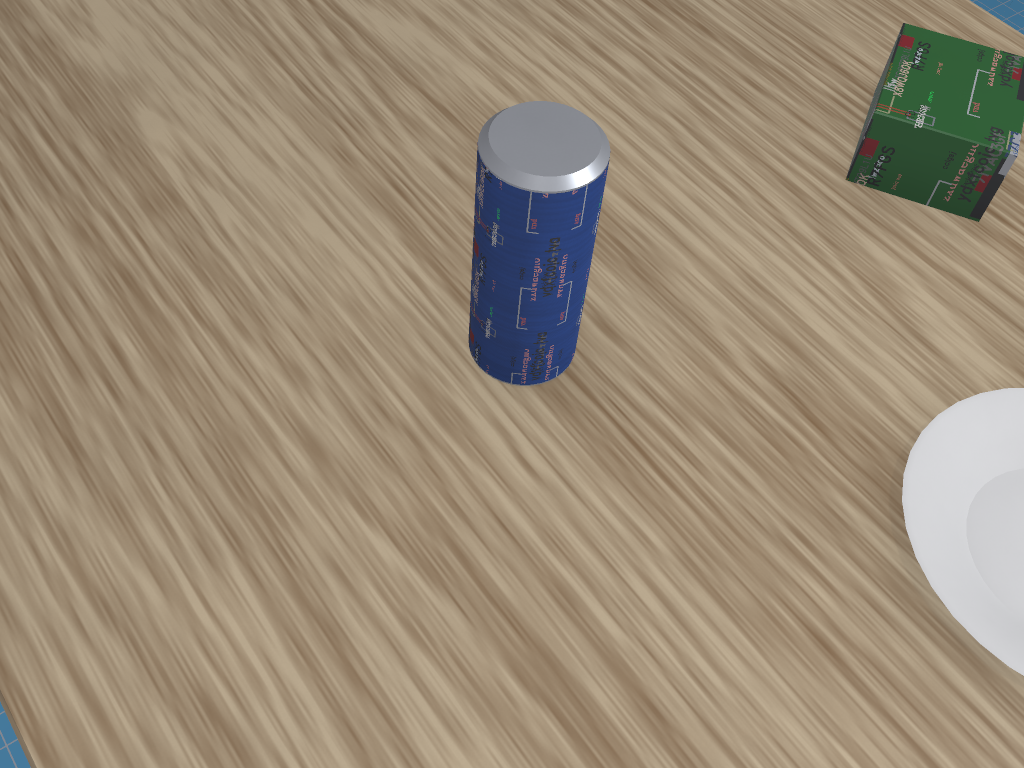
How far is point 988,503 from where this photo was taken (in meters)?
0.479

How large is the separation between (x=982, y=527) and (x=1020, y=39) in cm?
40.1

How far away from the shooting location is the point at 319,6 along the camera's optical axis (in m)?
0.680

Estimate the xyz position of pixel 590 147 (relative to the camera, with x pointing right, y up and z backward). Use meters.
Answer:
(0.031, 0.093, -0.412)

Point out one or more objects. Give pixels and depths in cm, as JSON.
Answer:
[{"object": "box", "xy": [942, 123], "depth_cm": 56.8}]

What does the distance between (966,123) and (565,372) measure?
0.265 m

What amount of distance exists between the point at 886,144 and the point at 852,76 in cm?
10.9

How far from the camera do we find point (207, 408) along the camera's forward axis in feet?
1.603

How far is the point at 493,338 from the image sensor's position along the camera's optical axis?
0.481 m

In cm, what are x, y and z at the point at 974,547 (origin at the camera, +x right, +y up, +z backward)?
(20.6, -7.3, -46.5)

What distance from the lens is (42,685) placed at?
0.407m

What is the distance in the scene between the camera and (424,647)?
0.426 meters

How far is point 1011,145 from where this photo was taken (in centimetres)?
56.1

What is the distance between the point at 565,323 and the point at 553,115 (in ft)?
0.316

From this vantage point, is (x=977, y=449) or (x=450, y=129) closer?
(x=977, y=449)

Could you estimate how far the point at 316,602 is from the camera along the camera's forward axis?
43.5cm

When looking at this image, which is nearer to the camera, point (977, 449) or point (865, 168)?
point (977, 449)

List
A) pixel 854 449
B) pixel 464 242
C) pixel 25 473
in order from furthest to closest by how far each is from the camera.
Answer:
pixel 464 242 > pixel 854 449 > pixel 25 473
